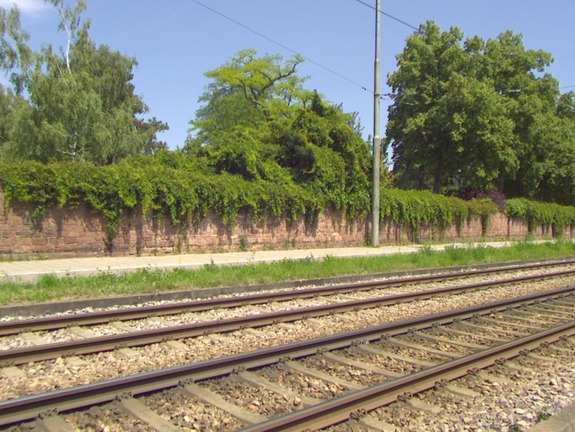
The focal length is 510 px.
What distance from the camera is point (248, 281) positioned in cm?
1051

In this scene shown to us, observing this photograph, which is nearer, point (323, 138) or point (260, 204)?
point (260, 204)

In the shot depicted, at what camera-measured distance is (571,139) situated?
4601 centimetres

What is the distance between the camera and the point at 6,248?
490 inches

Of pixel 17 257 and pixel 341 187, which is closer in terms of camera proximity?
pixel 17 257

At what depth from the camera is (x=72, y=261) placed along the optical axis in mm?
13002

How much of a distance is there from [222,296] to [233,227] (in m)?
8.09

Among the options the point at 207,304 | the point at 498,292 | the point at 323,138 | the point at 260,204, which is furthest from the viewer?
the point at 323,138

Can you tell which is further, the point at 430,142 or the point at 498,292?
the point at 430,142

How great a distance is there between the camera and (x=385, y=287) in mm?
12281

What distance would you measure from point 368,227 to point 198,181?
10.3 m

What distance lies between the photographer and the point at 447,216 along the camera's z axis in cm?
2934

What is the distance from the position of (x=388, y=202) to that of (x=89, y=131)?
1676 centimetres

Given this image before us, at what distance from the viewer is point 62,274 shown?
10464 millimetres

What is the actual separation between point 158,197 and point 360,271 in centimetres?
644

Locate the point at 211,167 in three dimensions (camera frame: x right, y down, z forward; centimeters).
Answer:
(-287, -174, 1891)

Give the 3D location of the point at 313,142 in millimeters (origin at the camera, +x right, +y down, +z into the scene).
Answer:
(1075, -3030, 22084)

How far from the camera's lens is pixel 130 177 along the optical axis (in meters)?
14.6

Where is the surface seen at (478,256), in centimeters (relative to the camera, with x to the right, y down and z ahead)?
(664, 137, 1861)

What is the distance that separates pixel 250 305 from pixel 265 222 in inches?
395

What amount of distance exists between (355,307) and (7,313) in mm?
5582

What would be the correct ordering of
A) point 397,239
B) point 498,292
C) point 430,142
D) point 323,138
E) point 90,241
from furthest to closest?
point 430,142, point 397,239, point 323,138, point 90,241, point 498,292

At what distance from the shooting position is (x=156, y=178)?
1512 centimetres
